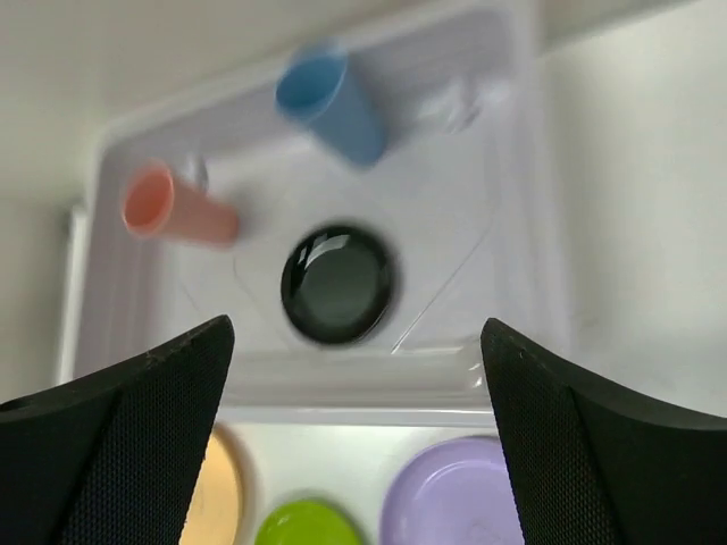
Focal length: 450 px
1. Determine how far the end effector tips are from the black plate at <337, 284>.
It's 377 mm.
